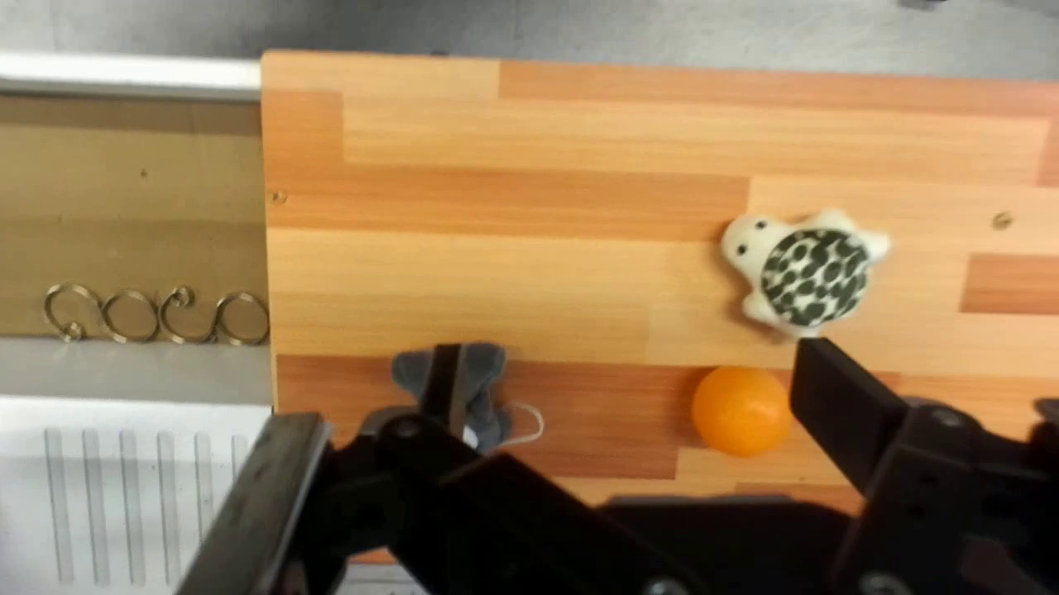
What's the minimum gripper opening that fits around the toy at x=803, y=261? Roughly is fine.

Approx. 7 cm.

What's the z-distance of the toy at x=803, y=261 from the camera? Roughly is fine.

Approx. 26 cm.

